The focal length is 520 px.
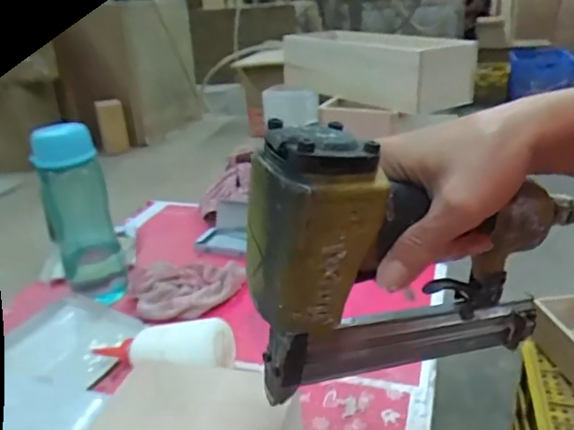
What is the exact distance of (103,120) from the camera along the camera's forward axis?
4.404 feet

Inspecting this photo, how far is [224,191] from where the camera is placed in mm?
933

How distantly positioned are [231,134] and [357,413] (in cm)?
123.5

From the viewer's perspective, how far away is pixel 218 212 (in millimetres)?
886

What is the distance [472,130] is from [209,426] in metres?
0.244

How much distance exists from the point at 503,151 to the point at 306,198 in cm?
11.8

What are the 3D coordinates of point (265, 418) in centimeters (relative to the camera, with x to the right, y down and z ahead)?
(-1.4, 13.1, 33.5)

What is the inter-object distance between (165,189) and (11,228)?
37.5 centimetres

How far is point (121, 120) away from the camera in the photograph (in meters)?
1.358

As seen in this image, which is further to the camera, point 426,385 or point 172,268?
point 172,268

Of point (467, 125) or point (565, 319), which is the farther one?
point (565, 319)

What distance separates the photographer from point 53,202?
0.667 meters

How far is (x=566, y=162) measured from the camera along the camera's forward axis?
304 millimetres

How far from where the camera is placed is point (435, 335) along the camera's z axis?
35.2cm

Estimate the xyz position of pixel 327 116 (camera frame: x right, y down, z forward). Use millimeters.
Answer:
(64, -156, 828)

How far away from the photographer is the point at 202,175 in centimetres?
130.8

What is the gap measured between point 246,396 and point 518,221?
0.211 metres

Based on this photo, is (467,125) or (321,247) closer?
(321,247)

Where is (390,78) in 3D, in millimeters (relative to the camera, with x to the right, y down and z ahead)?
(159, -208, 796)

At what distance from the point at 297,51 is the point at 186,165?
47.4 centimetres

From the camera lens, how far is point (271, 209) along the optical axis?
9.86 inches

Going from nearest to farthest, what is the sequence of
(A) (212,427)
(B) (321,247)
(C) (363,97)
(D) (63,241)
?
(B) (321,247) → (A) (212,427) → (D) (63,241) → (C) (363,97)

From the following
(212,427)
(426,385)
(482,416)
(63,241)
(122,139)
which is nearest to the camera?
(212,427)
